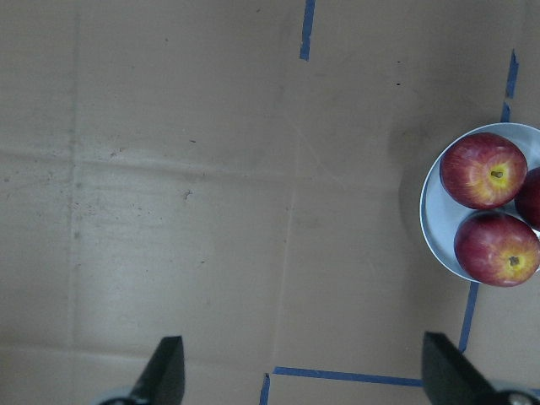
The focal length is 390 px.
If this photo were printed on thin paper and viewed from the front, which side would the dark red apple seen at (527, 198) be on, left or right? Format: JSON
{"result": "right"}

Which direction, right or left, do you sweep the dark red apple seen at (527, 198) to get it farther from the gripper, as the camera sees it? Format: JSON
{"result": "right"}

